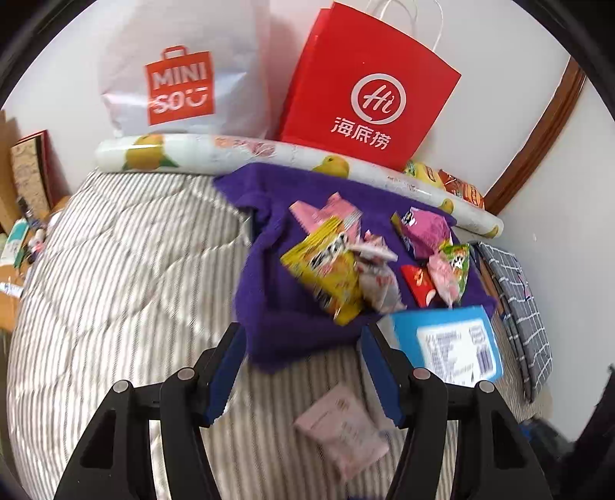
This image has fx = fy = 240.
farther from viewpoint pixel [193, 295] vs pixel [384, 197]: pixel [384, 197]
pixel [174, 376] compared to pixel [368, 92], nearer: pixel [174, 376]
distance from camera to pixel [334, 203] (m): 0.230
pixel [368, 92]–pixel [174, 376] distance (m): 0.364
